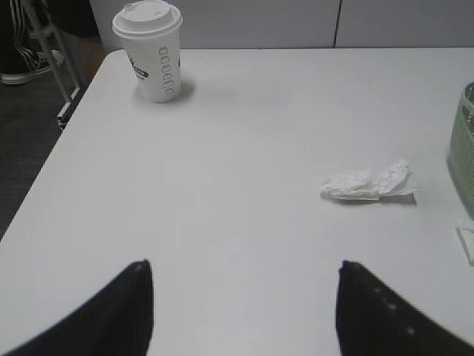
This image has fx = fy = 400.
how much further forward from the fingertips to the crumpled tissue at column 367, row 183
Roughly 334 mm.
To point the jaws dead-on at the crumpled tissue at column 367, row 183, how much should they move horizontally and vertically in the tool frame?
Right: 146 mm, down: 87 mm.
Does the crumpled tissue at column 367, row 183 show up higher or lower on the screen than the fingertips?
Higher.
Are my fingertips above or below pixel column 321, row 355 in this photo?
Above.
